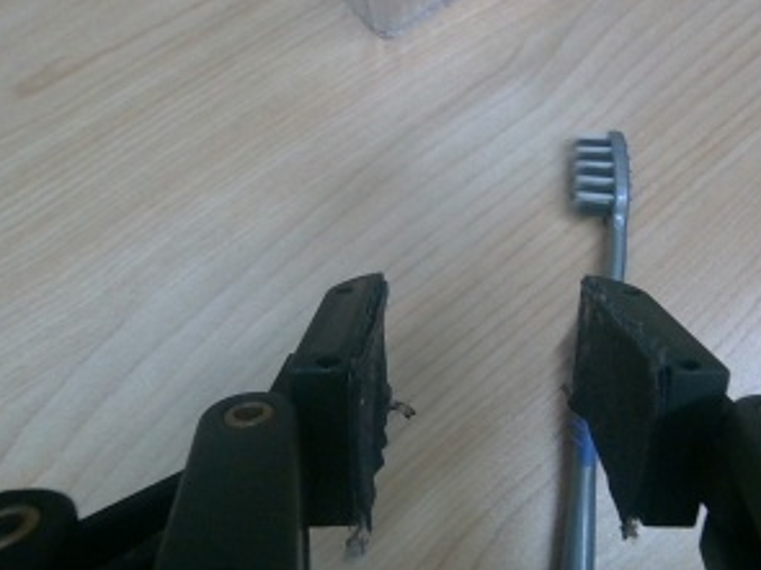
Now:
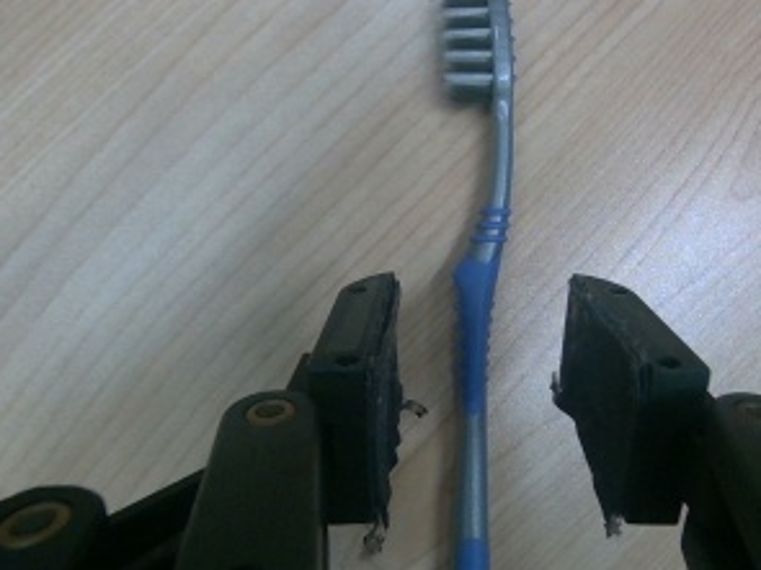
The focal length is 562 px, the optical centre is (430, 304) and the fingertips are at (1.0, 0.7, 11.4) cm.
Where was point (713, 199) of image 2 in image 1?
out of view
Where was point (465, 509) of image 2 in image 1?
[574, 556]
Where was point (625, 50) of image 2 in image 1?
[714, 187]
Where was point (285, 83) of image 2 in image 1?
[445, 189]
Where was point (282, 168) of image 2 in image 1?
[439, 251]
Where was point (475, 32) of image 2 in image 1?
[601, 164]
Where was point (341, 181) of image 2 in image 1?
[483, 266]
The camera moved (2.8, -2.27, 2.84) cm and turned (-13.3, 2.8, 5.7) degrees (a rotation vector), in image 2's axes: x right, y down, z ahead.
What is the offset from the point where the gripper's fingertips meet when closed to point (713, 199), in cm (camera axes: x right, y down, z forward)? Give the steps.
Match in image 1: out of view, so can't triangulate
Depth ≈ 14.9 cm
Right of the camera = (x - centre x) · depth / focal length = (713 - 430) · 14.9 / 562 = 7.5 cm
Down from the camera = (y - centre y) · depth / focal length = (199 - 304) · 14.9 / 562 = -2.8 cm
From the fingertips = (right, down, depth) - fingertips = (7.5, -2.8, 14.9) - (1.0, 0.7, 11.4) = (6.5, -3.5, 3.5) cm
Would closing now pinch that exact spot? no
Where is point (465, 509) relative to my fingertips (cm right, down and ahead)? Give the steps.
Match in image 1: (574, 556)
Lens distortion: small
With the camera's turn undone = (574, 556) rotated by (13.3, -2.8, -5.7) degrees = (552, 397)
Parallax in y = 397 - 509 = -112 px
Pixels from centre = 397 - 304 = 93 px
Depth = (focal length · move down - pixels from centre · move ahead) / parallax = (562 · (-2.27) - 93 · 2.84) / (-112) = (-1275.74 - 264.12) / (-112) = -1539.86 / (-112) = 13.7 cm
Right of the camera = (x - centre x) · depth / focal length = (465 - 430) · 13.7 / 562 = 0.9 cm
Down from the camera = (y - centre y) · depth / focal length = (509 - 304) · 13.7 / 562 = 5.0 cm
From the fingertips = (right, down, depth) - fingertips = (0.9, 5.0, 13.7) - (1.0, 0.7, 11.4) = (-0.1, 4.3, 2.3) cm
Would closing now pinch that exact spot? no
